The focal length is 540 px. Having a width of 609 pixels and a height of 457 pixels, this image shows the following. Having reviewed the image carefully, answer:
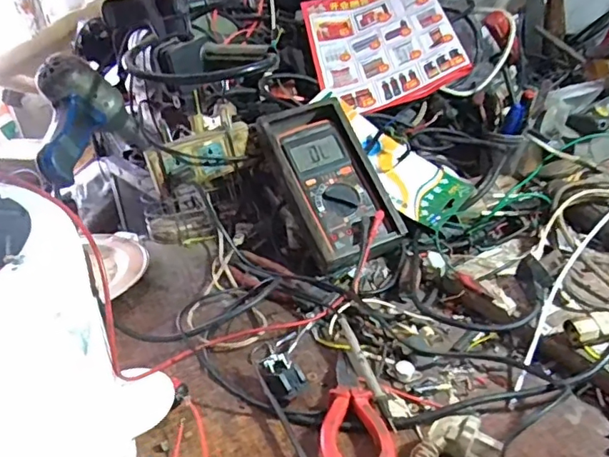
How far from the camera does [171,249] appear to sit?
0.697 metres

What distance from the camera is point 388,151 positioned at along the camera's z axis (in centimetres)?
72.9

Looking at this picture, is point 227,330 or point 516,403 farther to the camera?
point 227,330

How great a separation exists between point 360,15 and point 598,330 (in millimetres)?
653

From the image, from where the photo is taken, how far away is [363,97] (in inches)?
31.24

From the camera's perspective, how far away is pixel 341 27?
900mm

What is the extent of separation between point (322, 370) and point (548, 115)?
477mm

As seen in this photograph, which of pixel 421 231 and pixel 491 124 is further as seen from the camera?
pixel 491 124

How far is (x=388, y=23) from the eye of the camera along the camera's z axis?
0.874 meters

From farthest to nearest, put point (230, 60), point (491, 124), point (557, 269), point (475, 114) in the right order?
point (475, 114), point (491, 124), point (230, 60), point (557, 269)

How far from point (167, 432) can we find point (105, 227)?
4.294ft

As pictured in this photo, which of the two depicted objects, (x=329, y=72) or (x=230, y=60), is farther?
(x=329, y=72)

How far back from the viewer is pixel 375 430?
0.420 metres

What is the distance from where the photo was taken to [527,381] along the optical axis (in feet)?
1.513

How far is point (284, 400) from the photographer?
45.4 cm

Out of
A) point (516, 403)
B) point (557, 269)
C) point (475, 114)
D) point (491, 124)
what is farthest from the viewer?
point (475, 114)

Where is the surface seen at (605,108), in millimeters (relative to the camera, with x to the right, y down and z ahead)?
(434, -173, 787)

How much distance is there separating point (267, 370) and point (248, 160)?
29.9cm

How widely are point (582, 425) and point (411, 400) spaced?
135 millimetres

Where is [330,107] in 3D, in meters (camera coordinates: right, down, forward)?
(0.032, -0.152, 0.681)

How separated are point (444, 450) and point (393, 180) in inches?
14.63

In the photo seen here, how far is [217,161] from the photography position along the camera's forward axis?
2.214ft

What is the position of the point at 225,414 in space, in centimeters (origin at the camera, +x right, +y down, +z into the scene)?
(-6.8, 15.9, 46.4)
